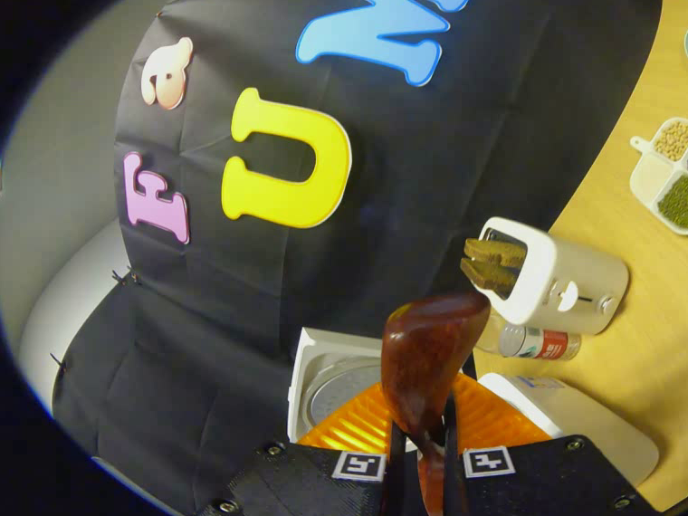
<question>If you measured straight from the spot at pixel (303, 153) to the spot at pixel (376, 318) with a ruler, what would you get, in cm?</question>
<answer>Approximately 48.2 cm.</answer>
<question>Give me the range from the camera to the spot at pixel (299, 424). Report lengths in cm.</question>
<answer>30.9 cm.</answer>
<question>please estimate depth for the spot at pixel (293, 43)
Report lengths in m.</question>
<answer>It's 0.429 m away.</answer>
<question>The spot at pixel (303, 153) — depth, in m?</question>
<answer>Looks like 0.561 m.</answer>
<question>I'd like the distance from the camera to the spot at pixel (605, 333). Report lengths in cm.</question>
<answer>Approximately 27.7 cm.</answer>
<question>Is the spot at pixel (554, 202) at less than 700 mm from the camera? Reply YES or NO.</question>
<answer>YES</answer>
